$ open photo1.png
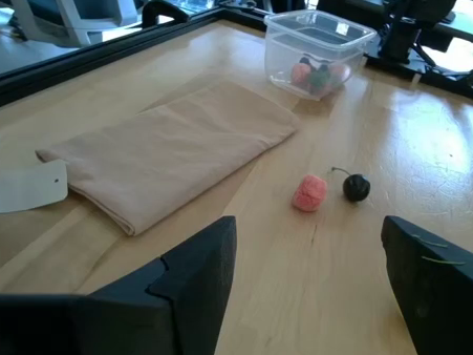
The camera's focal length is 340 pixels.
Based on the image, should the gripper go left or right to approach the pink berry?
right
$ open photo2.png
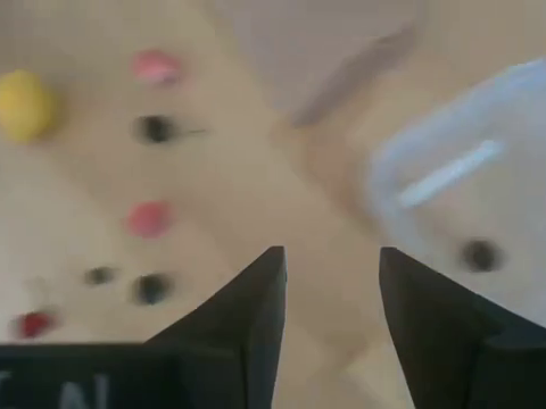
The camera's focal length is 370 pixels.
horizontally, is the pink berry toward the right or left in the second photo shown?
left
